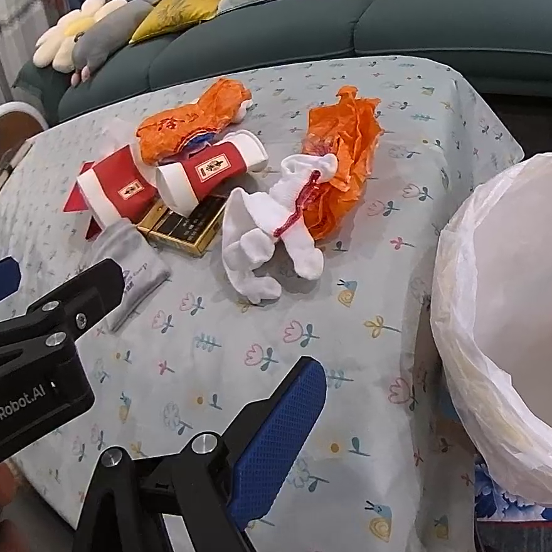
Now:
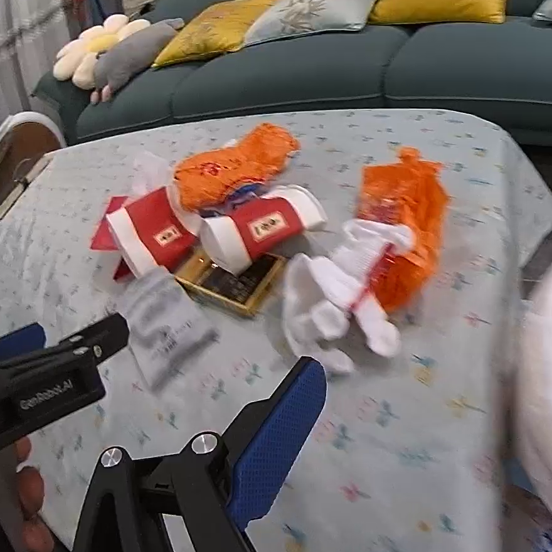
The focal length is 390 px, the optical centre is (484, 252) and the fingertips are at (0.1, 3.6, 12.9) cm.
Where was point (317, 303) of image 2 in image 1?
[248, 230]
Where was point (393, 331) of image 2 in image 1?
[319, 256]
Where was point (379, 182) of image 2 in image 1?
[323, 122]
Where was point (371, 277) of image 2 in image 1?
[298, 204]
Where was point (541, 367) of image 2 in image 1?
[448, 282]
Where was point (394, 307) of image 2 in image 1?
[324, 234]
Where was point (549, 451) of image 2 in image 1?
[456, 373]
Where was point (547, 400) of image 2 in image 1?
[450, 315]
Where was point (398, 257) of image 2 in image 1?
[324, 184]
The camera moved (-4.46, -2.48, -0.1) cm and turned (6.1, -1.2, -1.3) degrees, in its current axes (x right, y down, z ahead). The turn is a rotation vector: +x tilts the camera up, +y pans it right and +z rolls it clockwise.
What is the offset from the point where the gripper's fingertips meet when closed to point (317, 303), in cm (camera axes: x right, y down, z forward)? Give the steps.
Match in image 1: (248, 230)
Lens distortion: too large to triangulate
Depth by eye ≈ 22.5 cm
Right of the camera ≈ -10.3 cm
Down from the camera ≈ 3.2 cm
Offset = (right, down, depth) - fingertips = (-10.3, 3.2, 22.5) - (0.1, 3.6, 12.9) = (-10.4, -0.4, 9.6) cm
If I closed now, would that point be between the fingertips? no
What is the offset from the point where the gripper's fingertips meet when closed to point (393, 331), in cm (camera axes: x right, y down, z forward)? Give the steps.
Match in image 1: (319, 256)
Lens distortion: too large to triangulate
Depth by eye ≈ 23.6 cm
Right of the camera ≈ -5.7 cm
Down from the camera ≈ 4.9 cm
Offset = (right, down, depth) - fingertips = (-5.7, 4.9, 23.6) - (0.1, 3.6, 12.9) = (-5.8, 1.3, 10.7) cm
If I closed now, would that point be between the fingertips? no
